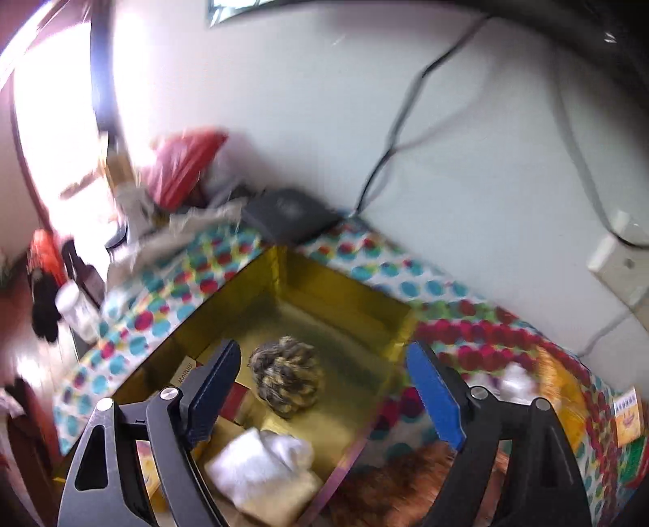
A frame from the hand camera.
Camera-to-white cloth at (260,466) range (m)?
It's roughly 0.112 metres from the lens.
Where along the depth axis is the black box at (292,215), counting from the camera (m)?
The black box at (292,215) sits about 0.326 metres away.
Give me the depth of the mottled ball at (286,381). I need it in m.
The depth is 0.156 metres.
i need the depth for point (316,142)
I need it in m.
Looks like 0.315 metres.
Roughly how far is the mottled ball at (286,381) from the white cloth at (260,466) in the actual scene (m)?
It comes to 0.062 metres.
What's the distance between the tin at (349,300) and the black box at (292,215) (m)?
approx 0.154 metres
